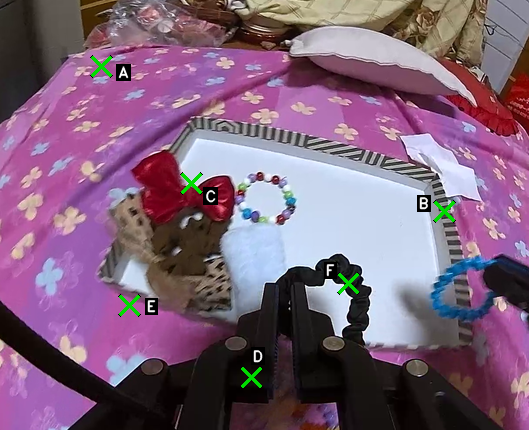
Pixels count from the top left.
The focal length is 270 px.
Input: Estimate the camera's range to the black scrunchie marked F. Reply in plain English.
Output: The camera is separated from the black scrunchie marked F by 13.7 cm.
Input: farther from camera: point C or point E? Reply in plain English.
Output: Comparing how far point C and point E are from the camera, the farther is point C.
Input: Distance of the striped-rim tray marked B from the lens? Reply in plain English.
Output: The striped-rim tray marked B is at a depth of 27.2 cm.
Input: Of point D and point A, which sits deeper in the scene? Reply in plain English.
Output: Given point D and point A, the farther one from the lens is point A.
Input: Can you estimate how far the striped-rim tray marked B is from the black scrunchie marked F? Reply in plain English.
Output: The distance from the black scrunchie marked F to the striped-rim tray marked B is 22.1 cm.
